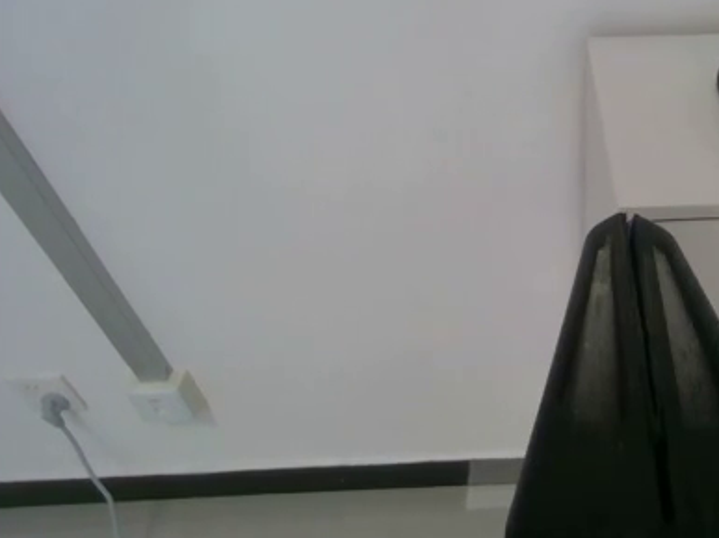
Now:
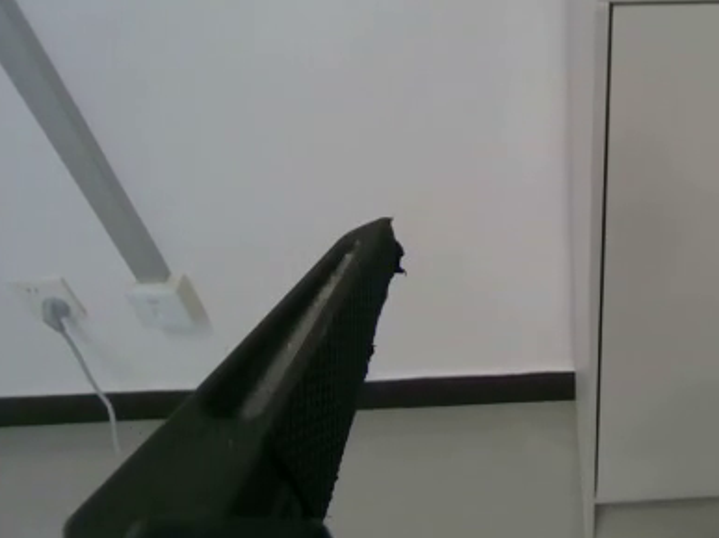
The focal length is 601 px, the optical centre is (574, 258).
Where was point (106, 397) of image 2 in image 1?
[100, 482]
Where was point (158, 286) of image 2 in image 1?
[160, 385]
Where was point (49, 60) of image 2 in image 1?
[49, 180]
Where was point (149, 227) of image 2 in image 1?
[150, 330]
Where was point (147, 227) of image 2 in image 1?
[148, 330]
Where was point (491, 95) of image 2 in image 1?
[502, 211]
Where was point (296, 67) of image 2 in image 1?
[302, 186]
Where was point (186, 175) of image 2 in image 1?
[189, 283]
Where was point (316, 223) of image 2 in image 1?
[321, 327]
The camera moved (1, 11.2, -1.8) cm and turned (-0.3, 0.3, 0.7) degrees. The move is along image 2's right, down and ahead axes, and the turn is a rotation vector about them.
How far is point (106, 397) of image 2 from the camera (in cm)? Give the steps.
Match in image 1: (100, 482)
Lens distortion: too large to triangulate
Depth by eye ~ 79.2 cm
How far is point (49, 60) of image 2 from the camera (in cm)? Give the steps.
Match in image 1: (49, 180)
Lens distortion: too large to triangulate
Depth by eye ~ 52.7 cm
